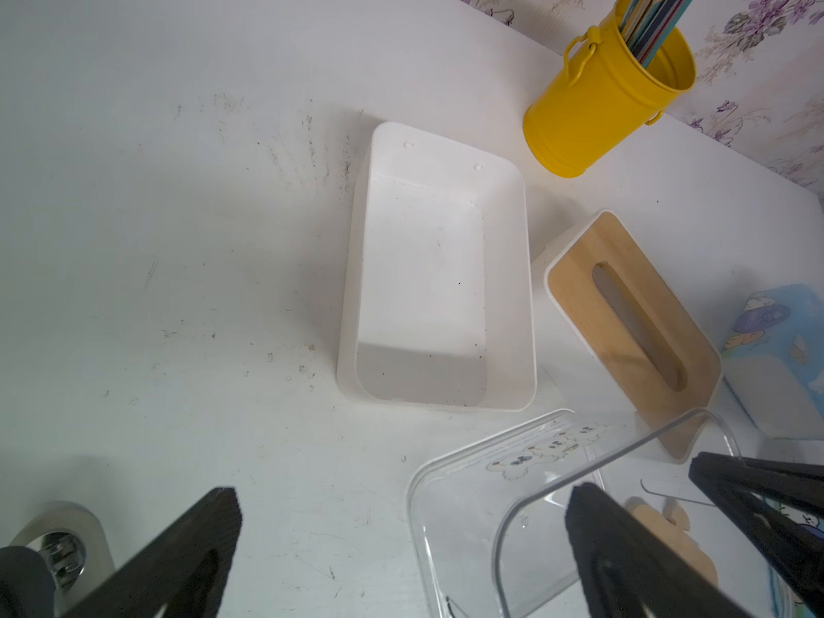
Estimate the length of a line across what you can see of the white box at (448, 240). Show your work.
True span ≈ 19.0 cm
Edges: (433, 407), (458, 143)
Span in pixels = √((458 − 433)² + (407 − 143)²) = 265 px
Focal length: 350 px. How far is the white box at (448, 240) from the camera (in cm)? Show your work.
Depth = focal length × true span / span in pixels = 350 × 19.0 / 265 = 25.1 cm
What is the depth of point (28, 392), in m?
0.186
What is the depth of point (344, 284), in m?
0.262
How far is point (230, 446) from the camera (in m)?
0.211
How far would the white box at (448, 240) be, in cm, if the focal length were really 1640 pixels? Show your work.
Depth = focal length × true span / span in pixels = 1640 × 19.0 / 265 = 117.6 cm
